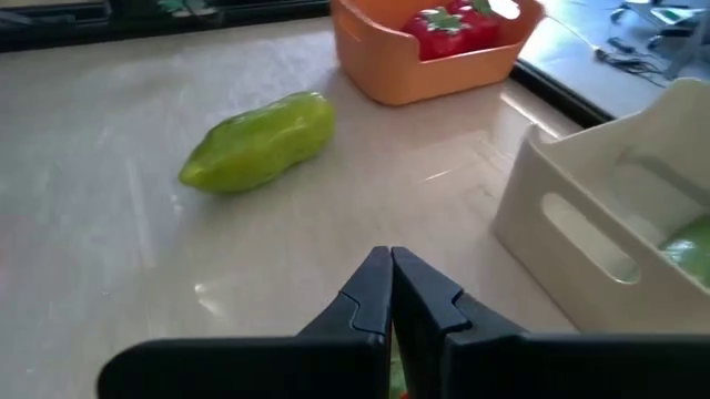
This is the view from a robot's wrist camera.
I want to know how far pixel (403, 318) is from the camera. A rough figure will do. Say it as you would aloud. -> eight centimetres
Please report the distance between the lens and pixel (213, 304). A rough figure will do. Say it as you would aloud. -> twenty-one centimetres
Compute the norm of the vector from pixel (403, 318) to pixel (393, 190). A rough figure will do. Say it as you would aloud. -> twenty centimetres
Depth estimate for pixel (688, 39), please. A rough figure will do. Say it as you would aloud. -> two hundred sixty centimetres
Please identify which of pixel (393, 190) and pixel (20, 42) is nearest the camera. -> pixel (393, 190)
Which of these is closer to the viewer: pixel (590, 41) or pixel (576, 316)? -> pixel (576, 316)
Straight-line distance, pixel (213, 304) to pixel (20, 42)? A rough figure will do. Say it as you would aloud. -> thirty-nine centimetres
